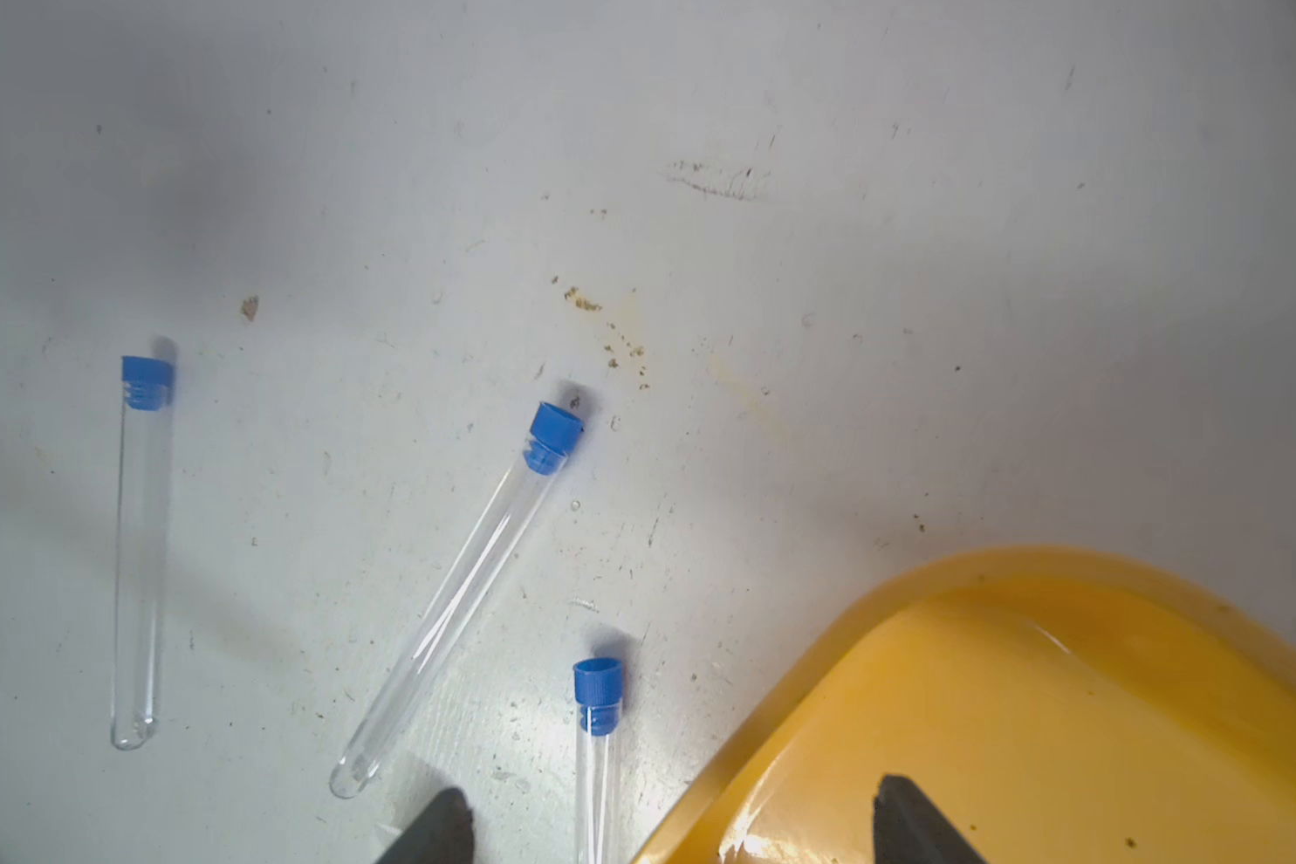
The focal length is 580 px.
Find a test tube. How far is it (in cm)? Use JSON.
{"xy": [555, 428], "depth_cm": 19.3}
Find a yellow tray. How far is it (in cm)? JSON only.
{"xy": [1183, 792], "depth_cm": 14.9}
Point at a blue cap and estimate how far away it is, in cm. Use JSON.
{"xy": [596, 672], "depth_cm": 18.4}
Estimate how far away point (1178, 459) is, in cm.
15.2
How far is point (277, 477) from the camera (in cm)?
24.5
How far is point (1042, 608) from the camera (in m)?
0.158
